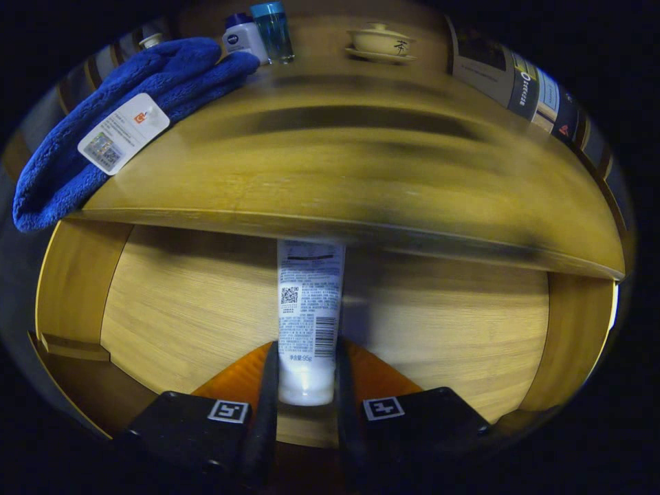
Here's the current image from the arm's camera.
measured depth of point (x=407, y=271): 17.2 centimeters
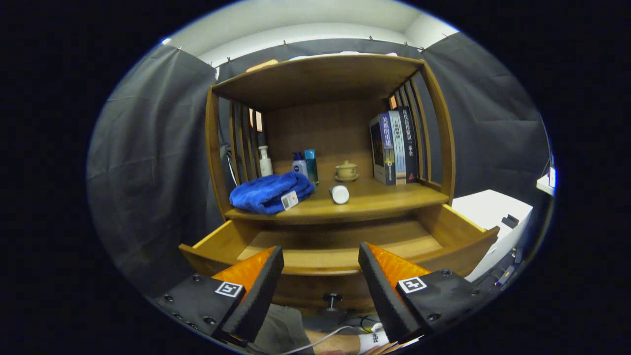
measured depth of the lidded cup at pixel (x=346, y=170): 56.3 centimeters
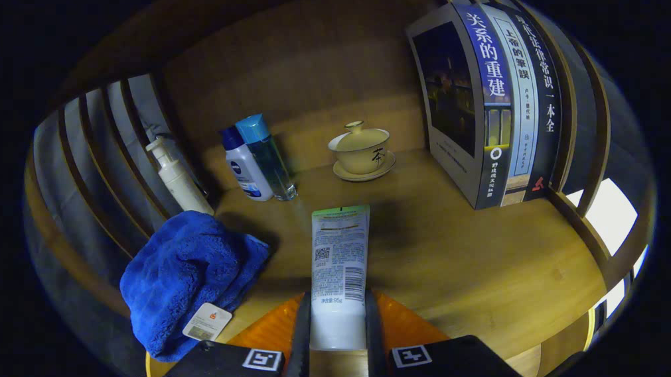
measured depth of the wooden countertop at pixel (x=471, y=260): 14.8 centimeters
